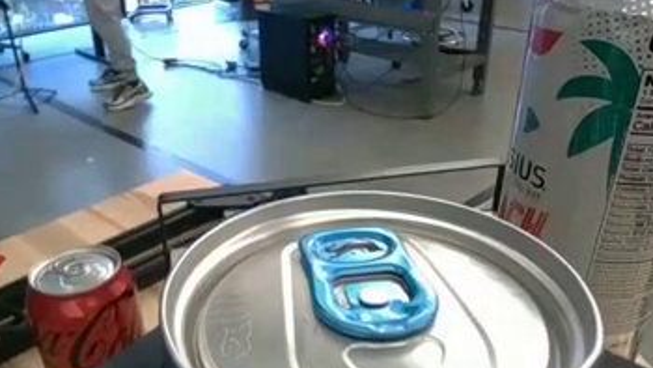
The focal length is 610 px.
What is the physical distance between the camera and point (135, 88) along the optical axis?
138.95 inches

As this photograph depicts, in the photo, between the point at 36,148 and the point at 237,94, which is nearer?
the point at 36,148

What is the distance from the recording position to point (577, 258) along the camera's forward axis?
0.184 m

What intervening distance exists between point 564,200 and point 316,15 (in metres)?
3.233

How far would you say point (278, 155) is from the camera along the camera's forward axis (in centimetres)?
280.8

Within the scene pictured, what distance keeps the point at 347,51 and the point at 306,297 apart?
3.497 m

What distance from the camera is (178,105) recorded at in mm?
3424

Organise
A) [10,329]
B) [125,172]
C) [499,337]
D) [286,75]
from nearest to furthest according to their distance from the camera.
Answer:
[499,337] < [10,329] < [125,172] < [286,75]

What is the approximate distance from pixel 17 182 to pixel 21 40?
1846 mm

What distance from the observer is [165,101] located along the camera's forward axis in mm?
3457

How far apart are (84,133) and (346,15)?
1.482 m

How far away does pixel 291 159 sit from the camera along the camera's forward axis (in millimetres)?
2788

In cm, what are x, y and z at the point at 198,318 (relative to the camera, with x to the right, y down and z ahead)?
(-1.6, 1.7, 7.4)

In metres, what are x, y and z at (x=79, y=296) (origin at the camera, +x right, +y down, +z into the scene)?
(-0.142, 0.064, 0.340)

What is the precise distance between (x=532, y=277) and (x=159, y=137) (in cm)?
304.3

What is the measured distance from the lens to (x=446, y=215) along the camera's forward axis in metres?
0.092

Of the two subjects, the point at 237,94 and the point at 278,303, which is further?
the point at 237,94

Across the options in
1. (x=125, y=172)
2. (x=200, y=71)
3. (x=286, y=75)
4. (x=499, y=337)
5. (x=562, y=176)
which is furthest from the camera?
(x=200, y=71)

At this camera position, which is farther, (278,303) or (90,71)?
(90,71)

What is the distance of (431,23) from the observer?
3.185 metres

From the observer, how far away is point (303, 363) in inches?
2.70

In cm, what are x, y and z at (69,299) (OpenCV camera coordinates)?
(-14.7, 6.6, 33.7)

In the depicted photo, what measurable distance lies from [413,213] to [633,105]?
0.100m
